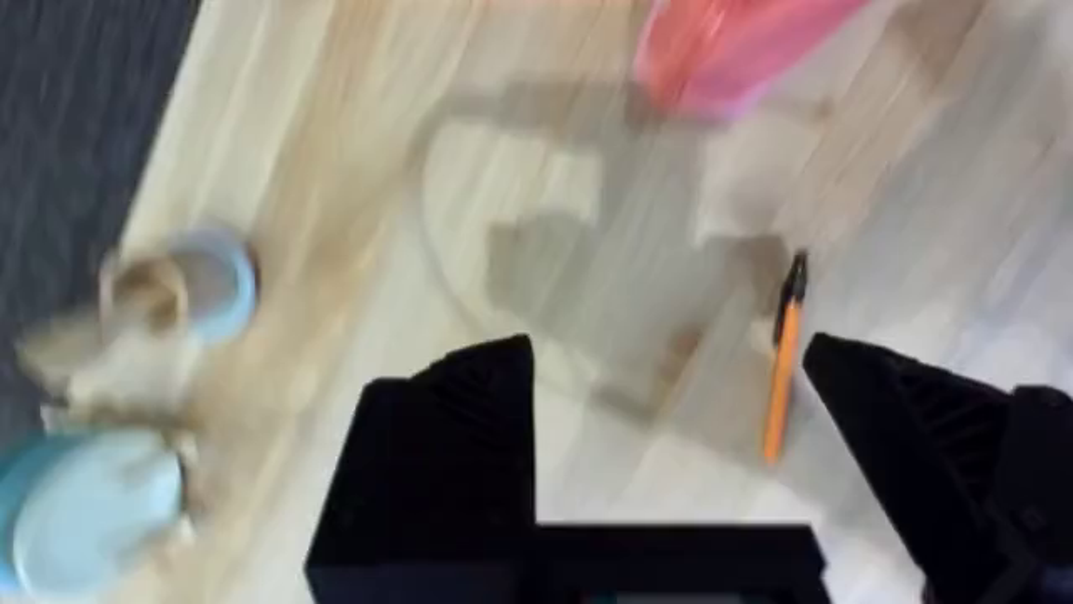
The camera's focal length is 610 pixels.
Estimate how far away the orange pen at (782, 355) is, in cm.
41.2
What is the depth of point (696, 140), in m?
0.390
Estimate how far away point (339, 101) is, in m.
0.415
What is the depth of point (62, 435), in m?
0.409
